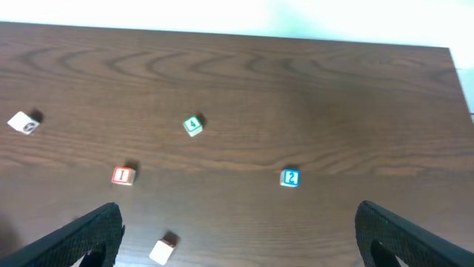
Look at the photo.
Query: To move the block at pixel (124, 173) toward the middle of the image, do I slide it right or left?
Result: right
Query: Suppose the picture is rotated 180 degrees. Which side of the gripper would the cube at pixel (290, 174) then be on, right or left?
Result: left
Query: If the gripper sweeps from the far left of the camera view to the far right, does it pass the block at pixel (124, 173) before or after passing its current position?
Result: before
